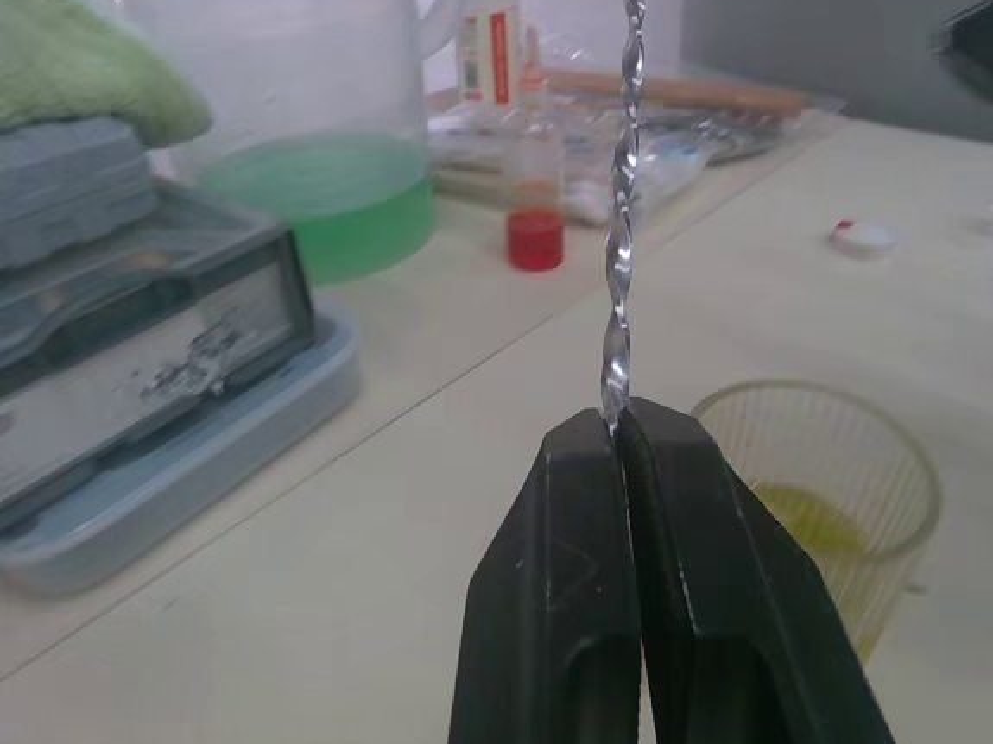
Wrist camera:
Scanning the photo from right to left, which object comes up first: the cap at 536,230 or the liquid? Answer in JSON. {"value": "the cap"}
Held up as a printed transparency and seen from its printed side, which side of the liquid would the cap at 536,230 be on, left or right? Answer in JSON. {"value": "right"}
